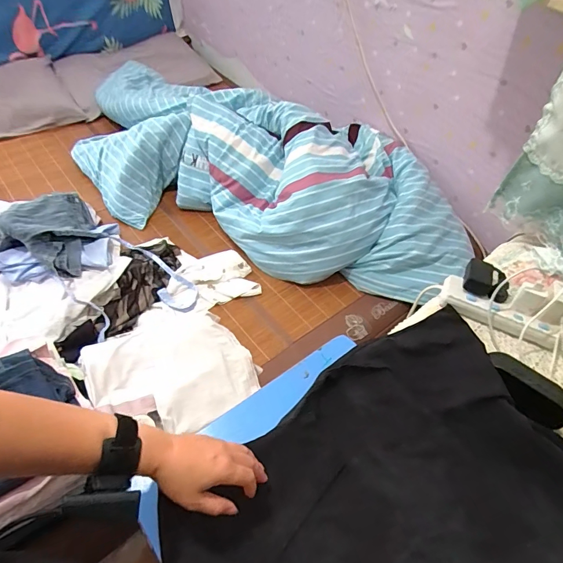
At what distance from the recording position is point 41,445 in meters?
0.345

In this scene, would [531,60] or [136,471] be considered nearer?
[136,471]

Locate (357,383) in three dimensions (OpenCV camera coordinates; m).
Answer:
(0.117, 0.158, 0.602)

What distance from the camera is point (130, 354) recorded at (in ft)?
2.503

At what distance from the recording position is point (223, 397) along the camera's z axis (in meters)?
0.767

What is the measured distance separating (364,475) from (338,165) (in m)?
0.855

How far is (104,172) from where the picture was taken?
142.3 cm

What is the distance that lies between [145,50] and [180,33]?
307 mm

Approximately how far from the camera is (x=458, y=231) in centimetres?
123.0

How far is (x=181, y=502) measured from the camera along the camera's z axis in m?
0.407

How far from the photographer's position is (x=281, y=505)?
50.0 centimetres

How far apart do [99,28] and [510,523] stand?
2.439 metres

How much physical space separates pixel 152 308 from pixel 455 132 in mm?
1068

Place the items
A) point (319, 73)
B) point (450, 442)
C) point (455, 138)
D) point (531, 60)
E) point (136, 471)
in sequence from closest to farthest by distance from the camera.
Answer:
point (136, 471)
point (450, 442)
point (531, 60)
point (455, 138)
point (319, 73)

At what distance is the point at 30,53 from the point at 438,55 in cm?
186.1

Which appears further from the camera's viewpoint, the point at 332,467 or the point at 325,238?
the point at 325,238

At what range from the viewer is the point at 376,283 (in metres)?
1.168

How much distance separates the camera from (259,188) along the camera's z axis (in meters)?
1.266

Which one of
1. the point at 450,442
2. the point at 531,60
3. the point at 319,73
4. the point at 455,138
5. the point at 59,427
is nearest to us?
the point at 59,427

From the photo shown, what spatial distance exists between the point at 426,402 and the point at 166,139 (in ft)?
3.905

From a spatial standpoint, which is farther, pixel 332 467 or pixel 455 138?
pixel 455 138

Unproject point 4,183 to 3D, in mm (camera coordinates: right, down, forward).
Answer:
(-1012, -356, 1424)

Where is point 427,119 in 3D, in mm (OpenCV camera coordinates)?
(478, -531, 1275)
